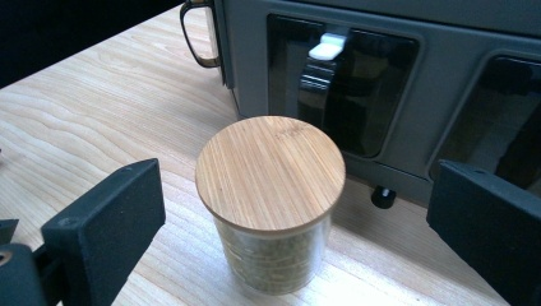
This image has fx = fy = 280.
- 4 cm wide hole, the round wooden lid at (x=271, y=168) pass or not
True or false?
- False.
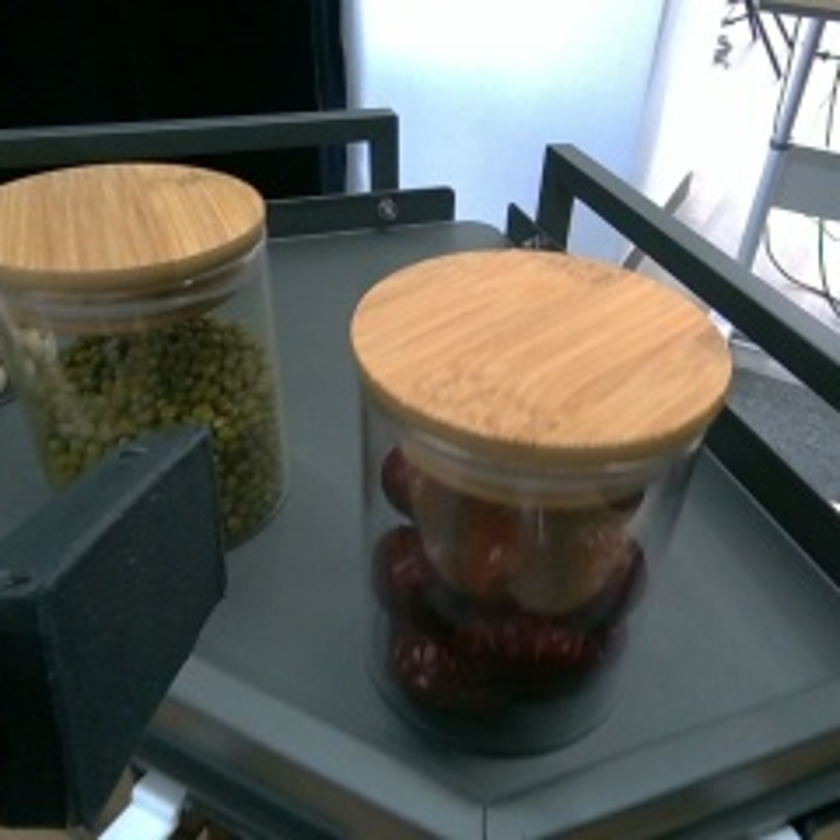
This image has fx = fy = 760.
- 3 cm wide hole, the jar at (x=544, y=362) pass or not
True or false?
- False.
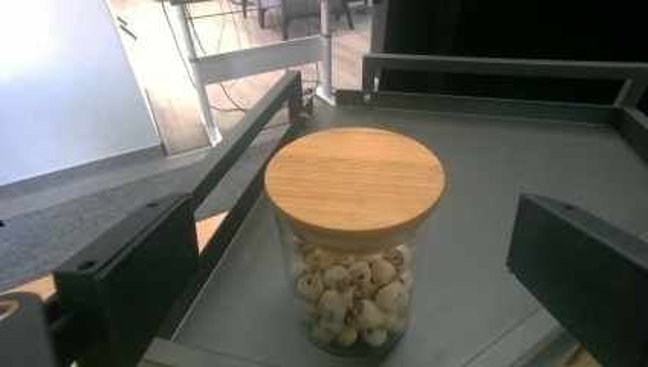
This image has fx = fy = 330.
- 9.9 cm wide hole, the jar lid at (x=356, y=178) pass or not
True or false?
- True.
